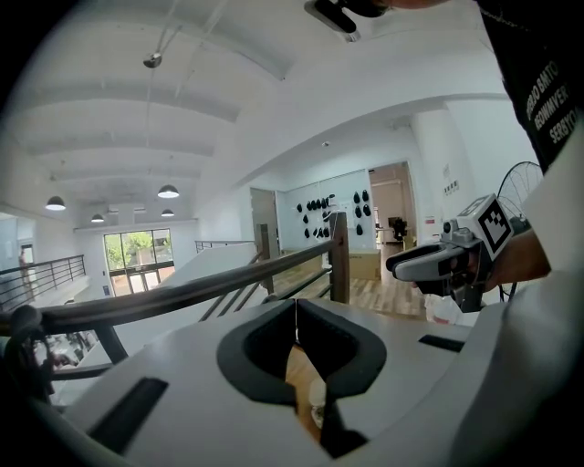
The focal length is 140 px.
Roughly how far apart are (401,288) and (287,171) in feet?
13.480

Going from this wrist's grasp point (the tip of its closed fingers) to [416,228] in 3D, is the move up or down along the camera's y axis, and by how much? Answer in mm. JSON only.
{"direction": "up", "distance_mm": 132}

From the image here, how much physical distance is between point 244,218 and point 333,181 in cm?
234.2

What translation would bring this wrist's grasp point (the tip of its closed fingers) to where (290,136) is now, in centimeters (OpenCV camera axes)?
(-3.7, -125.7, 140.4)

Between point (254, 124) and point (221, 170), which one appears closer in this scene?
point (254, 124)

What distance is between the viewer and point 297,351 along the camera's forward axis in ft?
1.301

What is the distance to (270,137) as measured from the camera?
5.734 ft

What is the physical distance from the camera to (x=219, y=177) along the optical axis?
9.886ft

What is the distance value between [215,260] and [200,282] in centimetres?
157.2

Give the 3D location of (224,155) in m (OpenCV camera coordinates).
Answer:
(-1.589, -1.804, 2.780)

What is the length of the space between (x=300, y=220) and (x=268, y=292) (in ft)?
7.501

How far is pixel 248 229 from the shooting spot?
10.554 feet

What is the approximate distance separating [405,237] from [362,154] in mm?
2397

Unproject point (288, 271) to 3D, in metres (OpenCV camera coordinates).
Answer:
(-0.110, 1.024, 3.532)

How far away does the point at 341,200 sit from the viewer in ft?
10.227

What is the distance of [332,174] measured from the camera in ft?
10.506

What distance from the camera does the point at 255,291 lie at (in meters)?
2.106

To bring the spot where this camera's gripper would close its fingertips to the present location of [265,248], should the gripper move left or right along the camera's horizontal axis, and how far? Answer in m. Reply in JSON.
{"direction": "left", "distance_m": 0.471}

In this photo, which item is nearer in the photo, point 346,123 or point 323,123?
point 346,123

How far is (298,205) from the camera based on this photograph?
3.928 metres

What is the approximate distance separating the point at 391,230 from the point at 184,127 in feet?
24.512

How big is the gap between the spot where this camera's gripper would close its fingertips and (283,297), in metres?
0.675

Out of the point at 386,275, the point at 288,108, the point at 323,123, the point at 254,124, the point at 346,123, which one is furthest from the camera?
the point at 386,275

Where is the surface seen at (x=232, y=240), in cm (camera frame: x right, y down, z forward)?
(-155.8, 20.2, 335.7)

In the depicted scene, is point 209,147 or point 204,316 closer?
point 204,316

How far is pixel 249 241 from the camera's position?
119.74 inches

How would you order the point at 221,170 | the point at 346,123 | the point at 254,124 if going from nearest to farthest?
the point at 346,123 → the point at 254,124 → the point at 221,170
